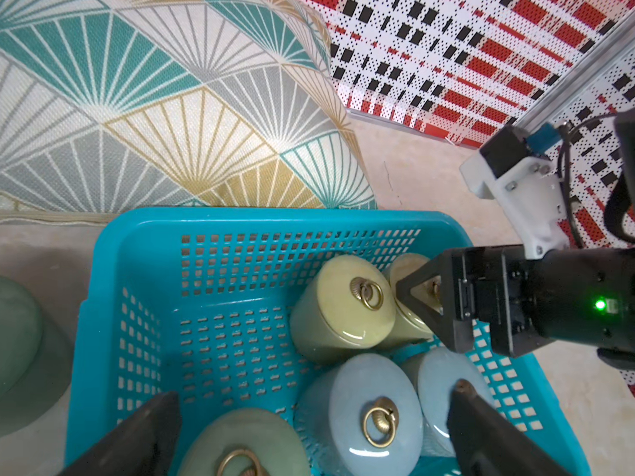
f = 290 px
the green canister at column 244, row 457 depth from viewpoint - 165 millimetres
direct distance the spot at column 436, row 469–the green canister at column 244, row 457 - 223 millimetres
range delta the spot at column 599, row 430 minus the spot at column 568, row 469 - 172 millimetres
